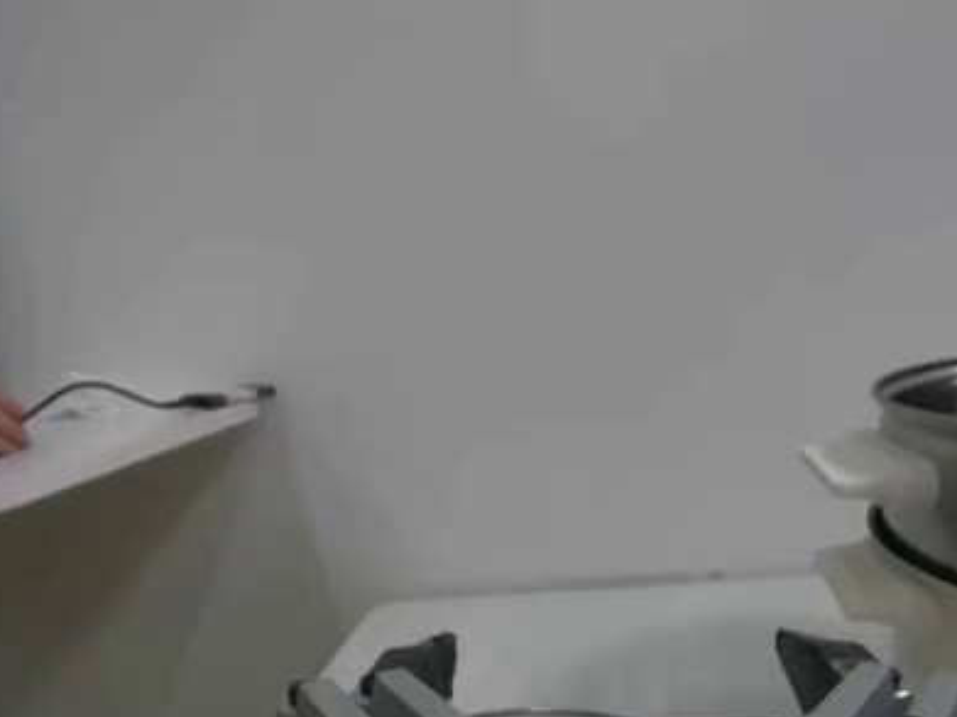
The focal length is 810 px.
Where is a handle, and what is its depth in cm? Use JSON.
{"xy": [877, 473], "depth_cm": 35.6}
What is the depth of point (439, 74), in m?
0.690
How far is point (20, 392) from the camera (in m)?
0.781
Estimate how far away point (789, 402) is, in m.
0.733
